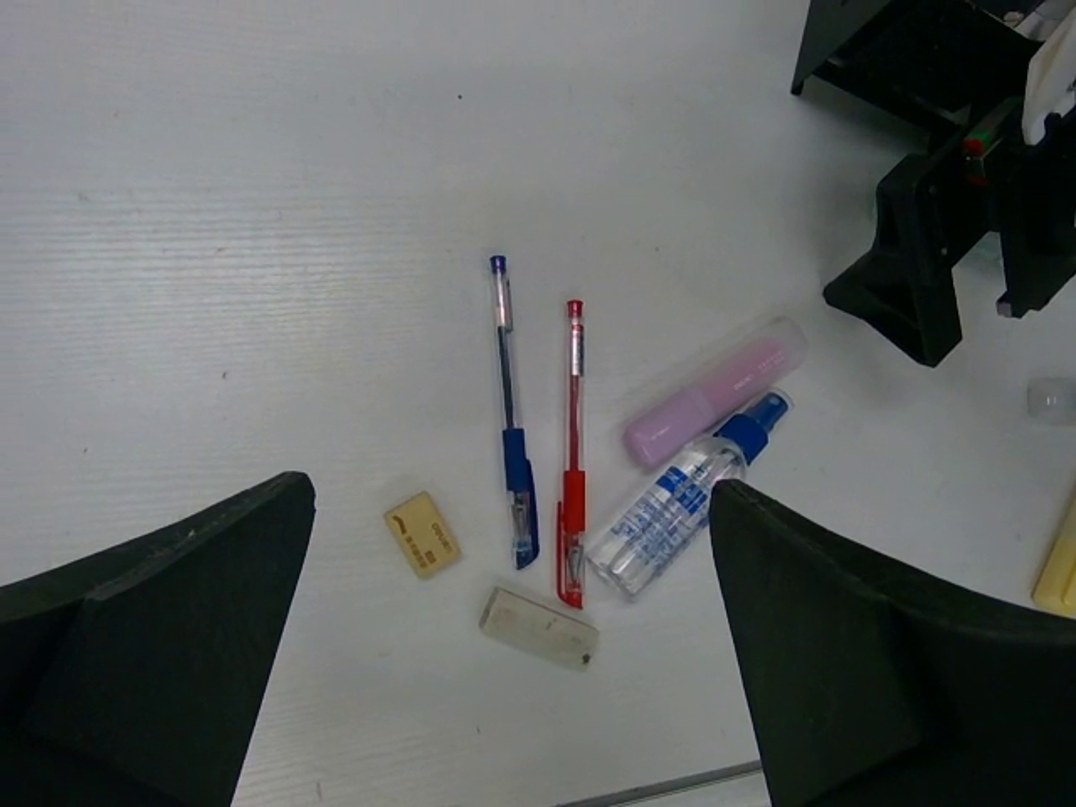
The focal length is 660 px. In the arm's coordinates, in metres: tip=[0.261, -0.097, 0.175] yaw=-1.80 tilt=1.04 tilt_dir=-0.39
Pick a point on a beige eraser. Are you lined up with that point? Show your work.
Beige eraser: at (416, 522)
Where the gripper would land if lowered straight down: (428, 495)
Gap right in the image ≈ -0.006 m
Gap up in the image ≈ -0.012 m
Image right, in the arm's axes = (cos(yaw), sin(yaw)) = (cos(-1.80), sin(-1.80)) = (-0.227, -0.974)
Image up, in the arm's axes = (-sin(yaw), cos(yaw)) = (0.974, -0.227)
Move = gap right × image right + gap up × image up = -0.006 × (-0.227, -0.974) + (-0.012) × (0.974, -0.227) = (-0.010, 0.009) m
Goal = tip + move = (0.261, -0.097) + (-0.010, 0.009) = (0.251, -0.088) m
Distance to move = √((-0.010)² + 0.009²) = 0.013 m
Lined up (within 0.02 m)? 0.013 < 0.02, so yes
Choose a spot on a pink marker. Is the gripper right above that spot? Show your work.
Pink marker: at (775, 348)
Where the gripper would land if lowered straight down: (428, 495)
Gap right in the image ≈ 0.181 m
Gap up in the image ≈ 0.079 m
Image right, in the arm's axes = (cos(yaw), sin(yaw)) = (cos(-1.80), sin(-1.80)) = (-0.227, -0.974)
Image up, in the arm's axes = (-sin(yaw), cos(yaw)) = (0.974, -0.227)
Move = gap right × image right + gap up × image up = 0.181 × (-0.227, -0.974) + 0.079 × (0.974, -0.227) = (0.036, -0.194) m
Goal = tip + move = (0.261, -0.097) + (0.036, -0.194) = (0.297, -0.291) m
Distance to move = √(0.036² + (-0.194)²) = 0.197 m
Lined up (within 0.02 m)? 0.197 ≥ 0.02, so no
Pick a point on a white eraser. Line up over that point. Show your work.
White eraser: at (522, 622)
Where the gripper would land if lowered straight down: (428, 495)
Gap right in the image ≈ 0.043 m
Gap up in the image ≈ -0.057 m
Image right, in the arm's axes = (cos(yaw), sin(yaw)) = (cos(-1.80), sin(-1.80)) = (-0.227, -0.974)
Image up, in the arm's axes = (-sin(yaw), cos(yaw)) = (0.974, -0.227)
Move = gap right × image right + gap up × image up = 0.043 × (-0.227, -0.974) + (-0.057) × (0.974, -0.227) = (-0.065, -0.029) m
Goal = tip + move = (0.261, -0.097) + (-0.065, -0.029) = (0.196, -0.126) m
Distance to move = √((-0.065)² + (-0.029)²) = 0.071 m
Lined up before the move (within 0.02 m)? 0.071 ≥ 0.02, so no
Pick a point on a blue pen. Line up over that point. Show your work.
Blue pen: at (516, 466)
Where the gripper would land if lowered straight down: (428, 495)
Gap right in the image ≈ 0.040 m
Gap up in the image ≈ 0.013 m
Image right, in the arm's axes = (cos(yaw), sin(yaw)) = (cos(-1.80), sin(-1.80)) = (-0.227, -0.974)
Image up, in the arm's axes = (-sin(yaw), cos(yaw)) = (0.974, -0.227)
Move = gap right × image right + gap up × image up = 0.040 × (-0.227, -0.974) + 0.013 × (0.974, -0.227) = (0.004, -0.042) m
Goal = tip + move = (0.261, -0.097) + (0.004, -0.042) = (0.265, -0.139) m
Distance to move = √(0.004² + (-0.042)²) = 0.042 m
Lined up before the move (within 0.02 m)? 0.042 ≥ 0.02, so no
